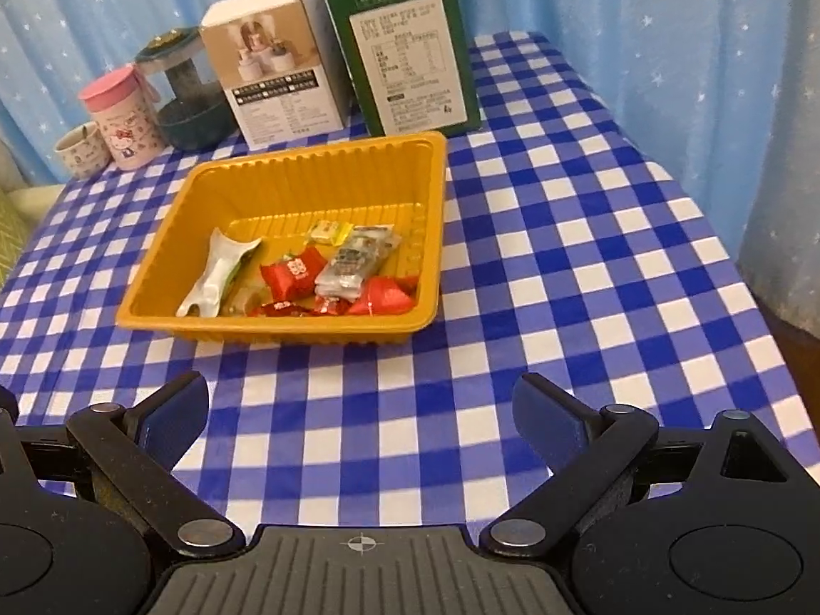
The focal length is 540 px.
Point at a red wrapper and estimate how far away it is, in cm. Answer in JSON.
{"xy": [289, 277], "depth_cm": 45.5}
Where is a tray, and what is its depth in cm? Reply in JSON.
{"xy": [376, 180], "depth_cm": 51.3}
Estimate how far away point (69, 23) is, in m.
0.954
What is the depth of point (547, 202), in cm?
47.3
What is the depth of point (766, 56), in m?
0.694
